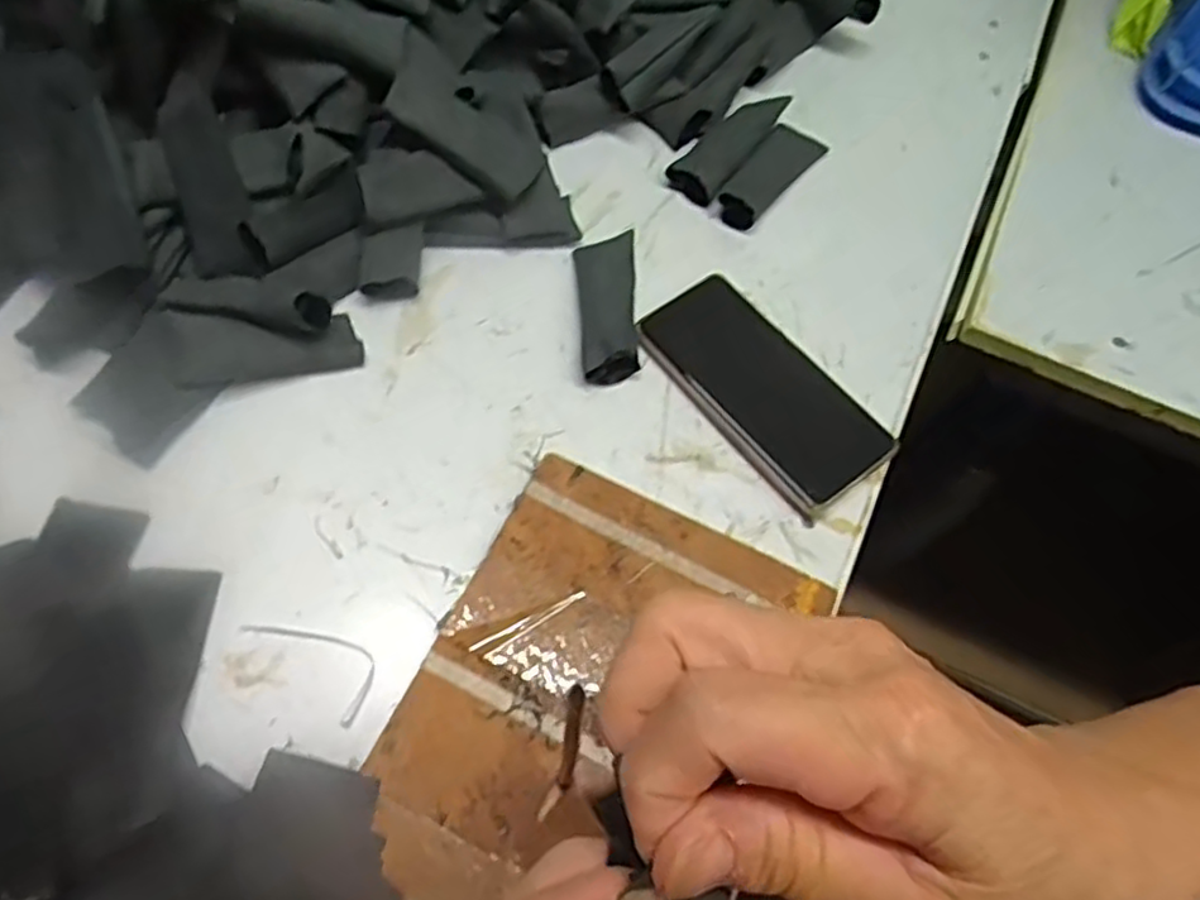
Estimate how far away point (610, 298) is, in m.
0.504
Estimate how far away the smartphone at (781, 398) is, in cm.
49.5
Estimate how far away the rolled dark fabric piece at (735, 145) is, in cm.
57.7
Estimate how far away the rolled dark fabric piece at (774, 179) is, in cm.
56.6
